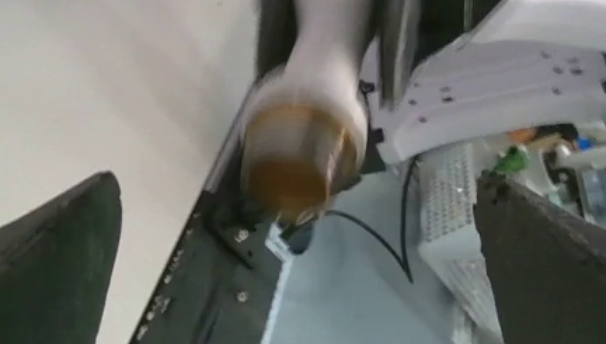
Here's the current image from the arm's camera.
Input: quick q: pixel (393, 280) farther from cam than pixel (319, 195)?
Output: Yes.
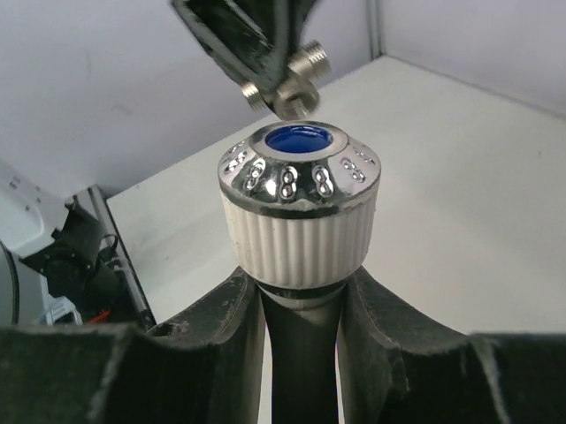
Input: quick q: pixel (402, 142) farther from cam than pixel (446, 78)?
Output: No.
